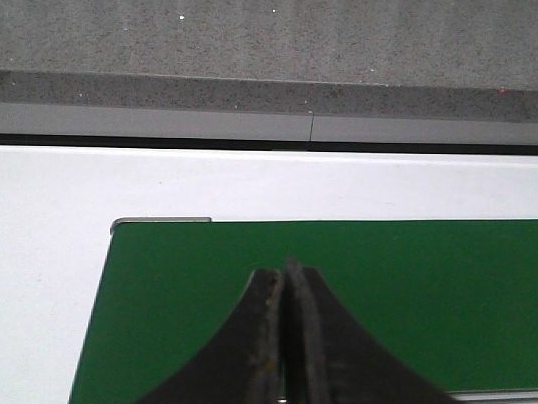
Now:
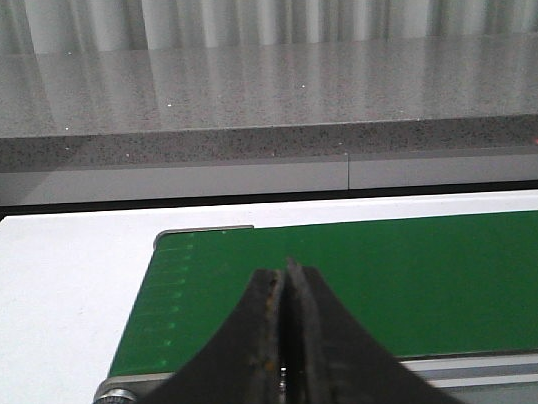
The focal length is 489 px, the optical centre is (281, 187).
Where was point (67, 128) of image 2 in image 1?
[12, 58]
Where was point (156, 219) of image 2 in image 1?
[110, 164]
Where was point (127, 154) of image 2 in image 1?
[80, 94]
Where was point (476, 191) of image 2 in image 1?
[432, 152]
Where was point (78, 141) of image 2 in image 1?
[25, 77]
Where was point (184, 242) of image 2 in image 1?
[143, 234]
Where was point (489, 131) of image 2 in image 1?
[454, 101]
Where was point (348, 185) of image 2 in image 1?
[310, 138]
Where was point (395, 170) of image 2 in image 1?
[358, 128]
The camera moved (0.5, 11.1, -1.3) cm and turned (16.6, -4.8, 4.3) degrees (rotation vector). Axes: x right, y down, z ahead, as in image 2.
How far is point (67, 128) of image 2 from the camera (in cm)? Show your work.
Same point in image 1: (12, 58)
Lens distortion: small
Corrected for the turn = (12, 58) rotated by (-16.6, 4.8, -4.3) degrees = (66, 222)
Parallax in y = 222 - 128 = 94 px
Pixels from centre = 222 - 187 = 35 px
Depth = (focal length · move down - pixels from centre · move ahead) / parallax = (489 · 11.1 - 35 · (-1.3)) / 94 = (5427.9 - (-45.5)) / 94 = 5473.4 / 94 = 58.2 cm
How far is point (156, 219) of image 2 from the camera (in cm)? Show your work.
Same point in image 1: (110, 164)
Lens distortion: small
Corrected for the turn = (110, 164) rotated by (-16.6, 4.8, -4.3) degrees = (154, 318)
Parallax in y = 318 - 219 = 99 px
Pixels from centre = 318 - 187 = 131 px
Depth = (focal length · move down - pixels from centre · move ahead) / parallax = (489 · 11.1 - 131 · (-1.3)) / 99 = (5427.9 - (-170.3)) / 99 = 5598.2 / 99 = 56.5 cm
